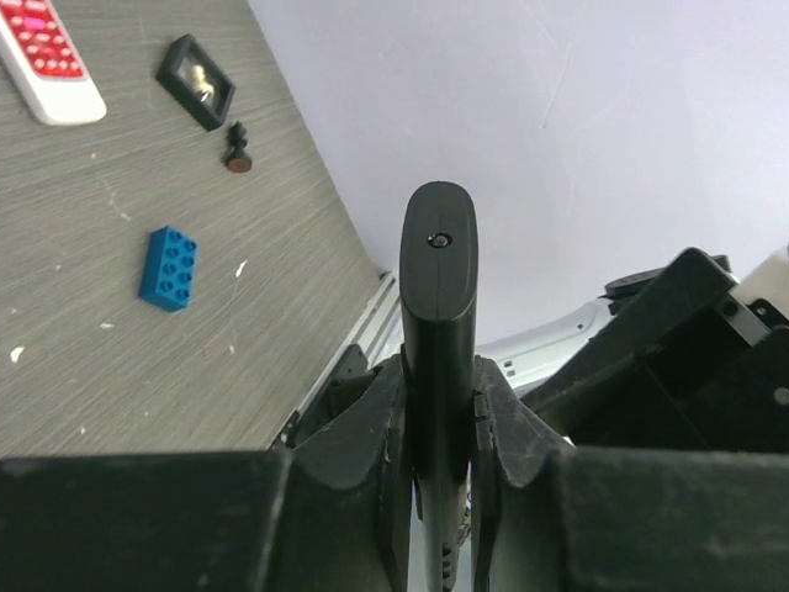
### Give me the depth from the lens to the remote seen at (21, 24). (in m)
0.369 metres.

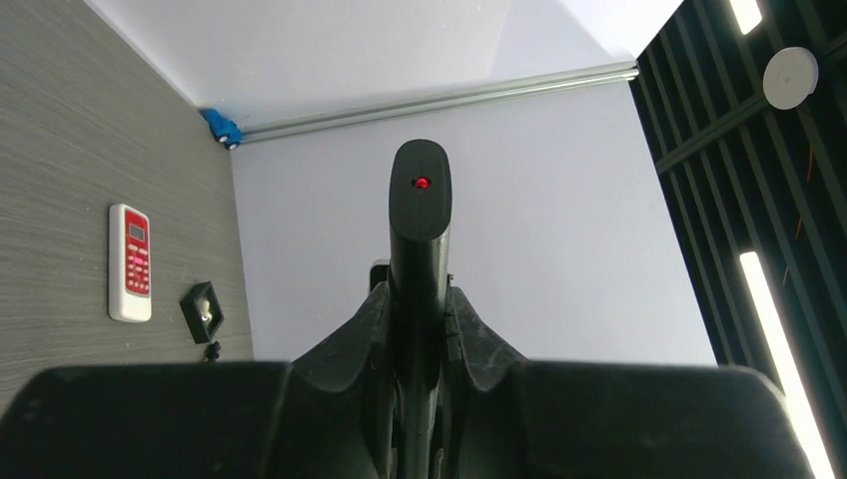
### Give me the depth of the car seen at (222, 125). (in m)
0.850 metres.

